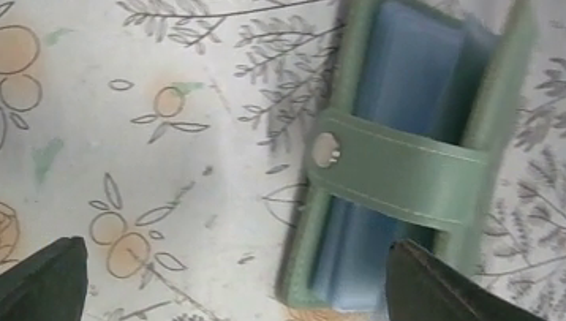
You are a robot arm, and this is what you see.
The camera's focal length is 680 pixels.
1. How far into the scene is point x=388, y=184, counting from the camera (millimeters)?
I'd estimate 180 millimeters.
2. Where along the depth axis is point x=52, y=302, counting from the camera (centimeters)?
Maybe 12.2 centimeters.
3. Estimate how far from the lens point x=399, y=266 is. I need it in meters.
Point x=399, y=266 sits about 0.140 meters away.
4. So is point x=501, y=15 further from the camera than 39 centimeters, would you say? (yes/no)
No
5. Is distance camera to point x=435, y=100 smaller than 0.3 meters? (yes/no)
Yes
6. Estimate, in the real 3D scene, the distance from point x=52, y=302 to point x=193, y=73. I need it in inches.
My estimate is 3.1 inches.
